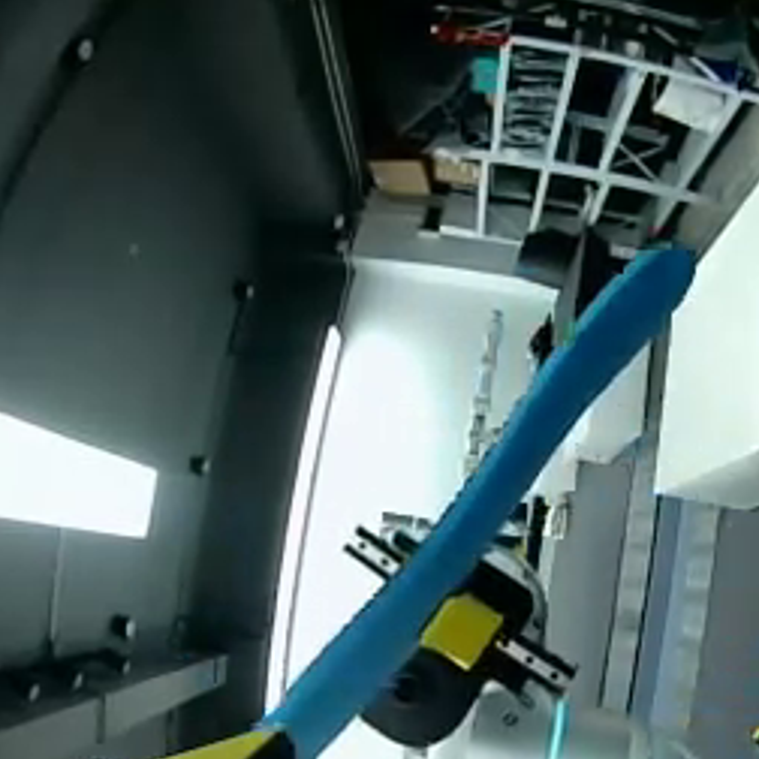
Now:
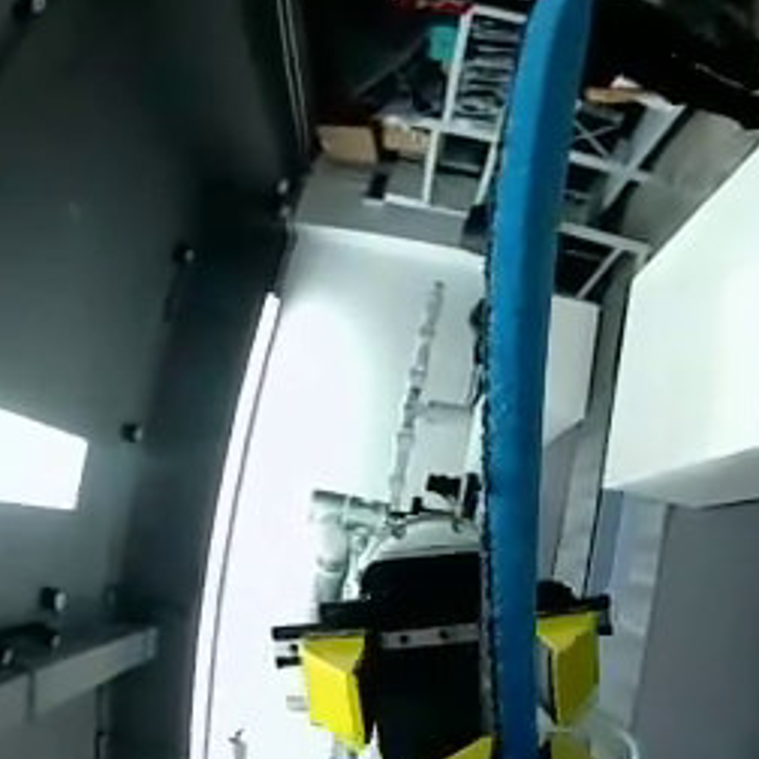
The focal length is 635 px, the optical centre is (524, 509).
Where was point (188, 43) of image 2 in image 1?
[235, 85]
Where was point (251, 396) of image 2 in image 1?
[317, 427]
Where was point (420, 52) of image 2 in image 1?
[464, 85]
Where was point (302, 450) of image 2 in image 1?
[368, 478]
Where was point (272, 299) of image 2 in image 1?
[334, 332]
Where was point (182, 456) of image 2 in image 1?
[250, 488]
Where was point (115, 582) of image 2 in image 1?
[186, 612]
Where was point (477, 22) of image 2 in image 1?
[517, 53]
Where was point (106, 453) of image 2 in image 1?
[175, 485]
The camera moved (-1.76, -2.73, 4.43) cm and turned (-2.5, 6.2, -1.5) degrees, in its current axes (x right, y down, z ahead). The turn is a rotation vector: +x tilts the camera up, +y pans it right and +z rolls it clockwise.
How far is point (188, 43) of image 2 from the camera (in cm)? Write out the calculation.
Same point in image 1: (235, 85)
Lens distortion: too large to triangulate
Estimated depth ≈ 261.0 cm
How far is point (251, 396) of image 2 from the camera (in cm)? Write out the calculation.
Same point in image 1: (317, 427)
Lens distortion: too large to triangulate
Estimated depth ≈ 455.9 cm
